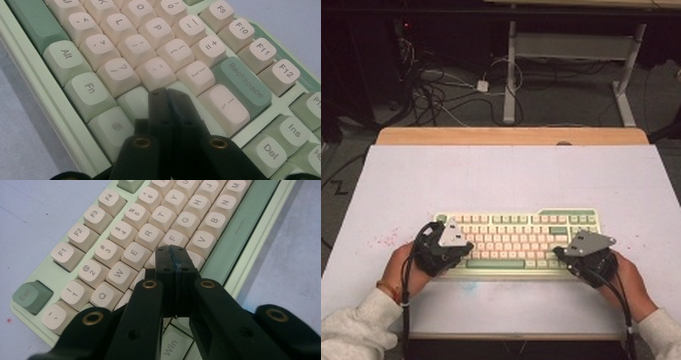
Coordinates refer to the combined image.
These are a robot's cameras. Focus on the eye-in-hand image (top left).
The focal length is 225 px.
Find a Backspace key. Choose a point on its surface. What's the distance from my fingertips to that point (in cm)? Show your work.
Where the fingertips would meet: pixel (166, 115), depth ≈ 11.2 cm
Backspace key: pixel (242, 83), depth ≈ 12.5 cm
Forward = object depth - fingertip depth = 12.5 - 11.2 = 1.3 cm
Right of the fingertips ≈ 4.4 cm
Down from the fingertips ≈ -1.7 cm
Distance = √(forward² + right² + down²) = √(1.3² + 4.4² + (-1.7)²) = 4.9 cm
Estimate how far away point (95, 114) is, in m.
0.104
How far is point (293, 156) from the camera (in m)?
0.117
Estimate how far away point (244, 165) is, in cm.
6.1
